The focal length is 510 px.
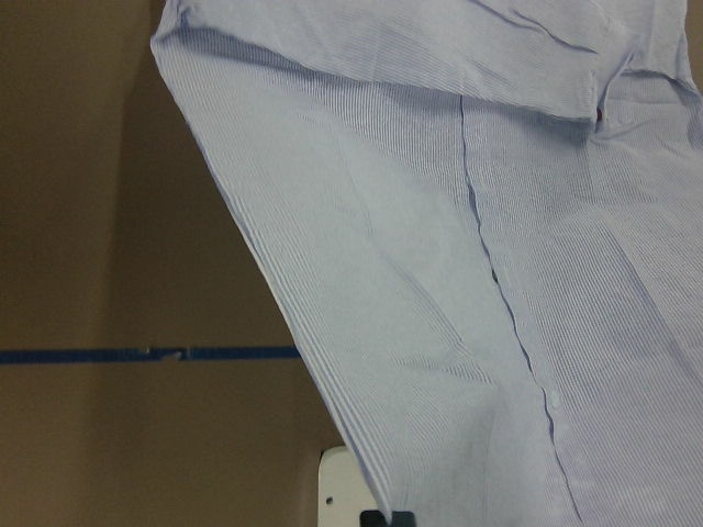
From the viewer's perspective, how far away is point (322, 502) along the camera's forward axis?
0.407m

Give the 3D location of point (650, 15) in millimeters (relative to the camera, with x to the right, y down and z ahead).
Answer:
(281, -236, 477)

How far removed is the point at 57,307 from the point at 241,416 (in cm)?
15.9

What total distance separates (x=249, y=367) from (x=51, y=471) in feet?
0.516

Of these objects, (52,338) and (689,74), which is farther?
(689,74)

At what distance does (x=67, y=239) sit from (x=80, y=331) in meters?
0.068

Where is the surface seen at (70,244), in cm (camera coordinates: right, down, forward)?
(-20.7, -1.6, 37.6)

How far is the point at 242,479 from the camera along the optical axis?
0.404m

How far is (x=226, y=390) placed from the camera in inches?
15.83

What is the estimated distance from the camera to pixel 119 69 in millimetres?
381

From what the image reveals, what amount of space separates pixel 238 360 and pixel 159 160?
0.545 ft

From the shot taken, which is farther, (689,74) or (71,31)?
(689,74)

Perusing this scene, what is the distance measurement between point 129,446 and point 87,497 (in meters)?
0.046

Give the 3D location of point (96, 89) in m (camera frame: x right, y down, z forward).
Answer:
(-0.190, -0.131, 0.378)

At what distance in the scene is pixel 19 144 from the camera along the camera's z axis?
365mm

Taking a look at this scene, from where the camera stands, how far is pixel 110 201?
383 millimetres

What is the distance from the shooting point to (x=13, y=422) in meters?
0.361

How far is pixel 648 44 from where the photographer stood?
481mm

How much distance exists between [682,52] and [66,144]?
1.802 feet

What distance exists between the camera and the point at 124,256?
38.7cm
